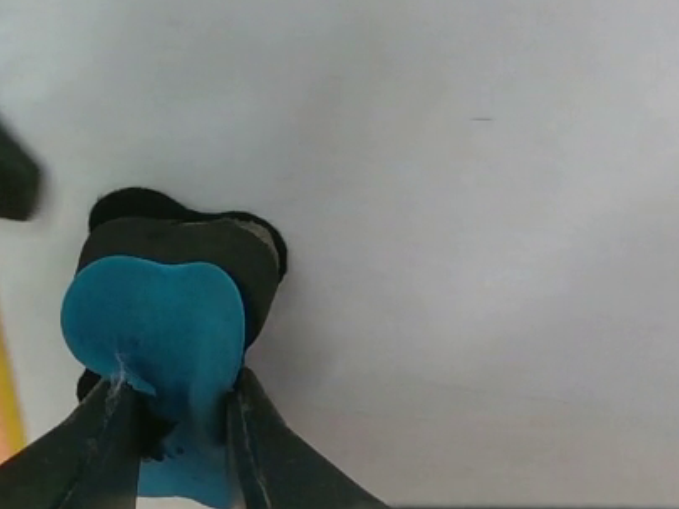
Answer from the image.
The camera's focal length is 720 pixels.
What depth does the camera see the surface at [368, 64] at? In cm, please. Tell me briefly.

The range from the camera to the surface at [368, 64] is 11.6 cm.

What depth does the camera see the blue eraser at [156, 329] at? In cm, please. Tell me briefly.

The range from the camera to the blue eraser at [156, 329] is 11.4 cm.

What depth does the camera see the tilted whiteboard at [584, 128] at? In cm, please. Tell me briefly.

The range from the camera to the tilted whiteboard at [584, 128] is 12.2 cm.

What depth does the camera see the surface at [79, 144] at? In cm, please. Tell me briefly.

The range from the camera to the surface at [79, 144] is 12.5 cm.

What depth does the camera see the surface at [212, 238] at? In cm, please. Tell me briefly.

The range from the camera to the surface at [212, 238] is 12.0 cm.

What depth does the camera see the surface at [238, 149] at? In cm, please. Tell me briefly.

The range from the camera to the surface at [238, 149] is 12.6 cm.

